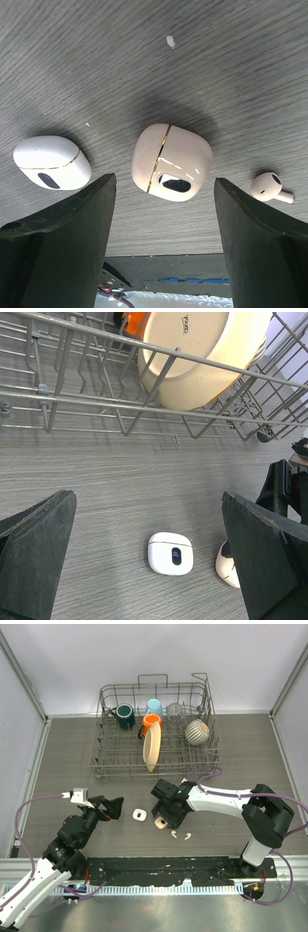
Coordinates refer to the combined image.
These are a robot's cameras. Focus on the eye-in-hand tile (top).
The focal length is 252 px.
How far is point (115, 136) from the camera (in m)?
0.163
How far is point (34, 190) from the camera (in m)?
0.246
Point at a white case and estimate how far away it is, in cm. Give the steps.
Position in the image: (51, 163)
Endpoints: (15, 162), (88, 162)
Span in pixels = 88 − 15 = 73 px
Real span ≈ 5.1 cm
Distance from the camera = focal length × real span ÷ span in pixels = 252 × 5.1 ÷ 73 = 17.6 cm
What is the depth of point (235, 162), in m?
0.152
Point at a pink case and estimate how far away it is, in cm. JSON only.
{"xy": [171, 162], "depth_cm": 13.1}
